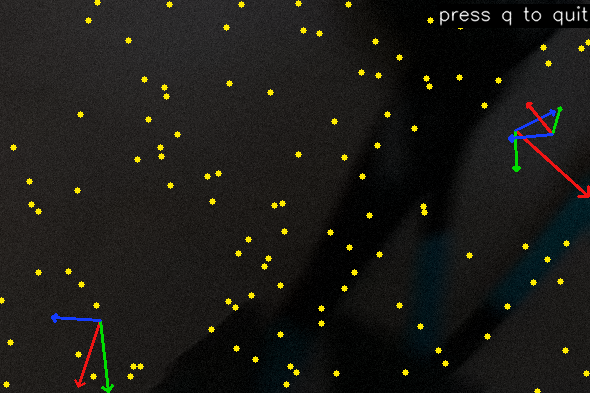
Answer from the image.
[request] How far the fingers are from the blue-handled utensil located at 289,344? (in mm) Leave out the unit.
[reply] 9
